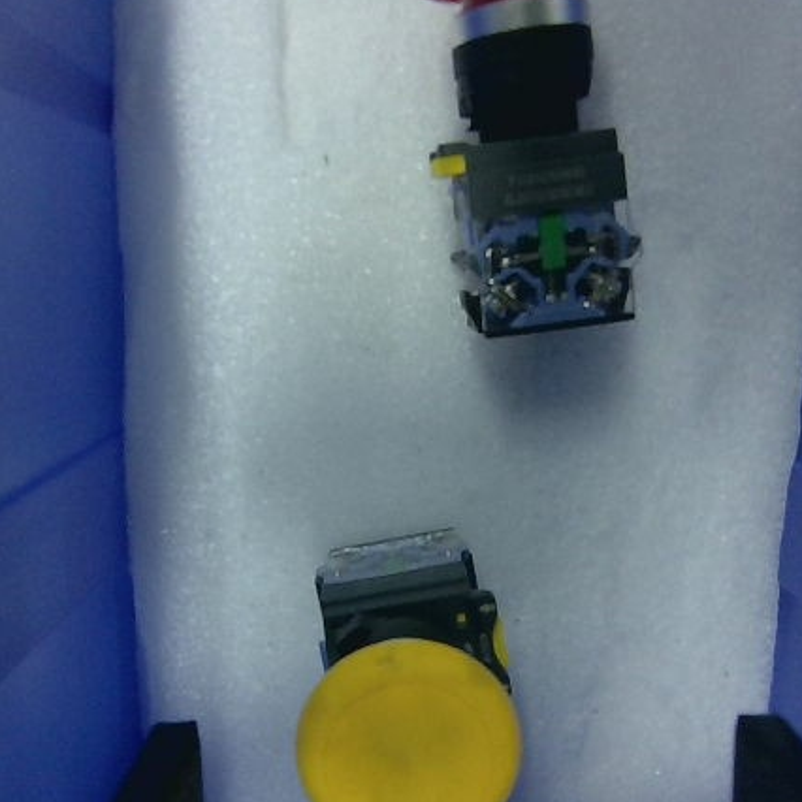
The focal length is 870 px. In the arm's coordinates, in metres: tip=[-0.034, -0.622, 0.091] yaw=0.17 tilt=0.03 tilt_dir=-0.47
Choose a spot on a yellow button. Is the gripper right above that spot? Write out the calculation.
Yellow button: pixel (407, 757)
Spot straight below the gripper: (460, 741)
Error right in the image: about -0.010 m
Error up in the image: about 0.005 m
Image right, in the arm's axes = (cos(yaw), sin(yaw)) = (cos(0.17), sin(0.17)) = (0.986, 0.169)
Image up, in the arm's axes = (-sin(yaw), cos(yaw)) = (-0.169, 0.986)
Move = error right * image right + error up * image up = -0.010 * (0.986, 0.169) + 0.005 * (-0.169, 0.986) = (-0.011, 0.003) m
Goal = tip + move = (-0.034, -0.622) + (-0.011, 0.003) = (-0.045, -0.619) m
Length of the move = sqrt((-0.011)^2 + 0.003^2) = 0.011 m
Lined up (within 0.02 m)? 0.011 < 0.02, so yes
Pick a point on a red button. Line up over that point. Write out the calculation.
Red button: pixel (539, 219)
Spot straight below the gripper: (460, 741)
Error right in the image: about 0.021 m
Error up in the image: about 0.096 m
Image right, in the arm's axes = (cos(yaw), sin(yaw)) = (cos(0.17), sin(0.17)) = (0.986, 0.169)
Image up, in the arm's axes = (-sin(yaw), cos(yaw)) = (-0.169, 0.986)
Move = error right * image right + error up * image up = 0.021 * (0.986, 0.169) + 0.096 * (-0.169, 0.986) = (0.004, 0.098) m
Goal = tip + move = (-0.034, -0.622) + (0.004, 0.098) = (-0.030, -0.524) m
Length of the move = sqrt(0.004^2 + 0.098^2) = 0.098 m
Lined up already (within 0.02 m)? 0.098 >= 0.02, so no
